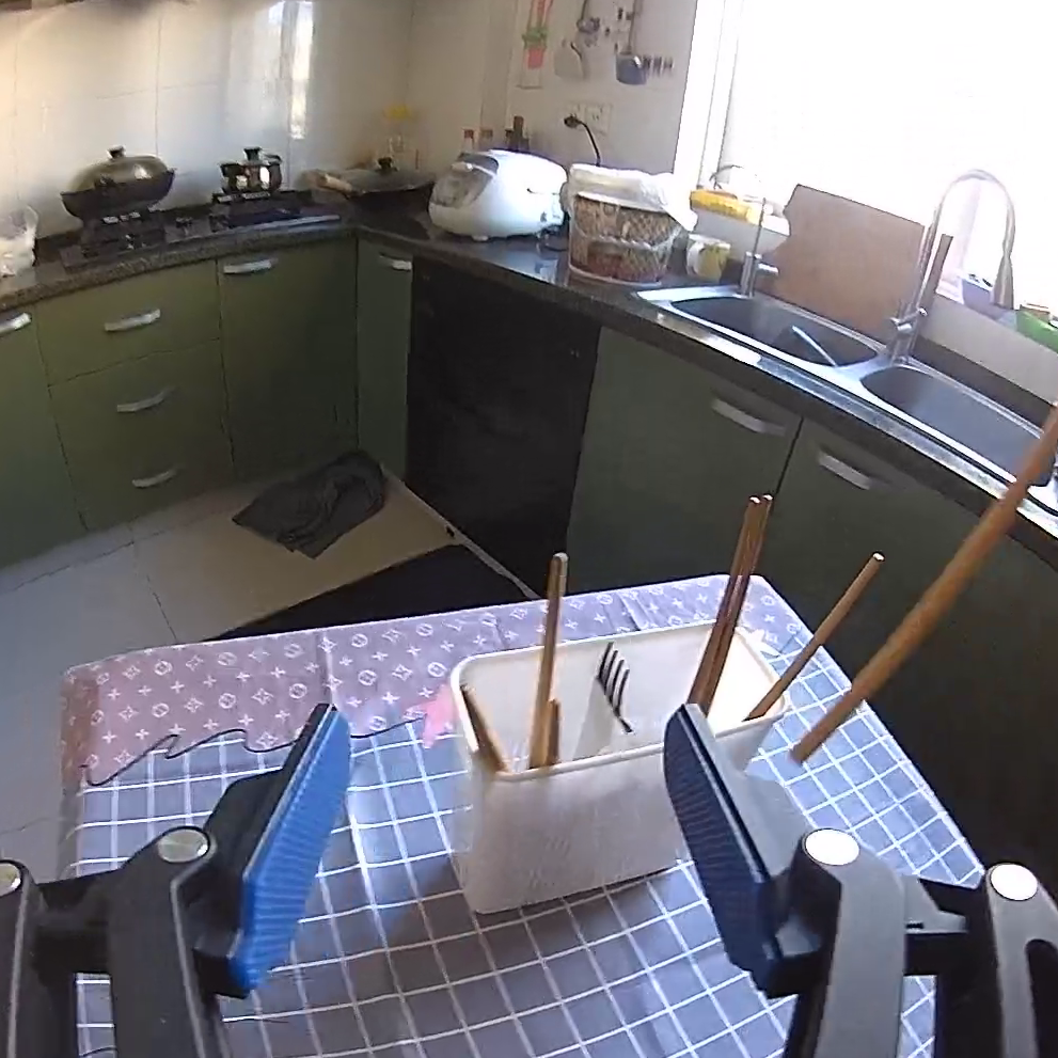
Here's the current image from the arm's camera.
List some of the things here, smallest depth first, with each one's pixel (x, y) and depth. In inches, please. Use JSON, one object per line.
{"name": "black fork", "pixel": [612, 675], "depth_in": 11.4}
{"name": "stainless steel sink", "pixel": [938, 403], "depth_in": 39.8}
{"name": "stainless steel sink", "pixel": [794, 332], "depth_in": 42.1}
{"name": "wooden cutting board", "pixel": [852, 263], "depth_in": 44.7}
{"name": "silver pot", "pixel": [120, 184], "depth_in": 48.2}
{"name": "white rice cooker", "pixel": [482, 196], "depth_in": 52.5}
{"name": "black gas stove", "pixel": [144, 232], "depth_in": 54.2}
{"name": "silver pot", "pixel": [261, 172], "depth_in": 60.0}
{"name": "dark floor cloth", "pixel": [309, 512], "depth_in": 71.9}

